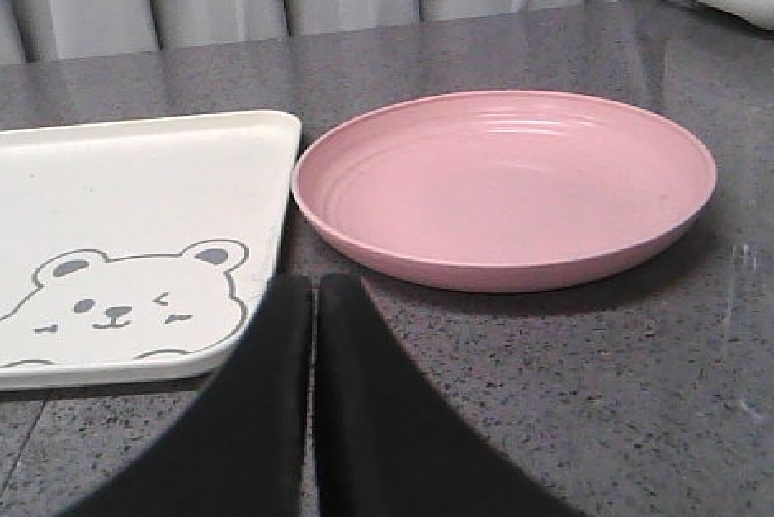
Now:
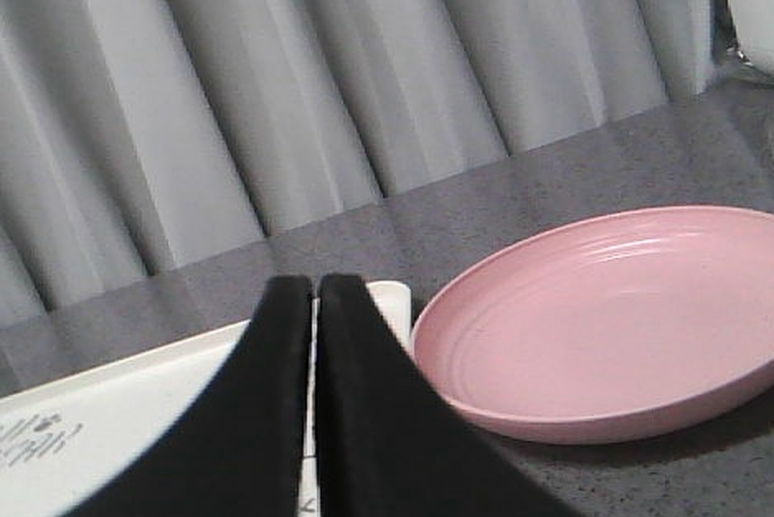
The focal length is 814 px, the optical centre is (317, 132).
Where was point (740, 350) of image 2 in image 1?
[604, 233]
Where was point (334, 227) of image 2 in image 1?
[232, 53]
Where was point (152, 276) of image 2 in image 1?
[31, 63]
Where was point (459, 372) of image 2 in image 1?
[335, 205]
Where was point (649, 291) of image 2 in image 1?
[531, 167]
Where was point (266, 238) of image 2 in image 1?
[160, 50]
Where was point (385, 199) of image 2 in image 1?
[290, 37]
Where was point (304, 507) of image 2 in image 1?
[156, 300]
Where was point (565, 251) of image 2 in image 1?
[460, 116]
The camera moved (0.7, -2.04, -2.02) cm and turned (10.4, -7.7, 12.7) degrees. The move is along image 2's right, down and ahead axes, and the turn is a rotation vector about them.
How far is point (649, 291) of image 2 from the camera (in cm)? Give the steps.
Same point in image 1: (531, 167)
Lens distortion: small
Corrected for the turn = (531, 167) rotated by (-10.4, 7.7, -12.7) degrees = (678, 258)
Shift in y = 258 − 291 = -33 px
Pixels from centre = 258 − 132 = 126 px
Depth = (focal length × move down − pixels from centre × move ahead) ÷ shift = (814 × (-2.04) − 126 × (-2.02)) ÷ (-33) = (-1660.56 − (-254.52)) ÷ (-33) = -1406.04 ÷ (-33) = 42.6 cm
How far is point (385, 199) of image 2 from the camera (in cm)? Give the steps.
Same point in image 1: (290, 37)
Lens distortion: small
Corrected for the turn = (290, 37) rotated by (-10.4, 7.7, -12.7) degrees = (395, 180)
Shift in y = 180 − 199 = -19 px
Pixels from centre = 180 − 132 = 48 px
Depth = (focal length × move down − pixels from centre × move ahead) ÷ shift = (814 × (-2.04) − 48 × (-2.02)) ÷ (-19) = (-1660.56 − (-96.96)) ÷ (-19) = -1563.6 ÷ (-19) = 82.3 cm
